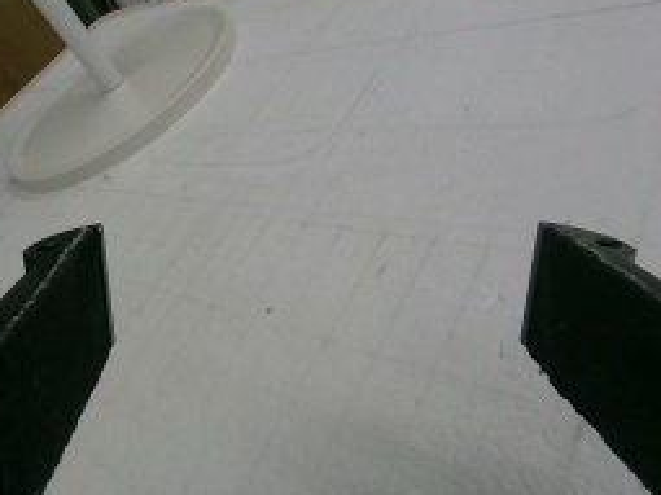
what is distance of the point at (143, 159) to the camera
0.345 m.

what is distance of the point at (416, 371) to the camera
0.172 m.

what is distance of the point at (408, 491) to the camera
0.150 m.

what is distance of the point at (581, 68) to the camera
0.231 m.

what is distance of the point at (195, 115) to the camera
0.353 m.

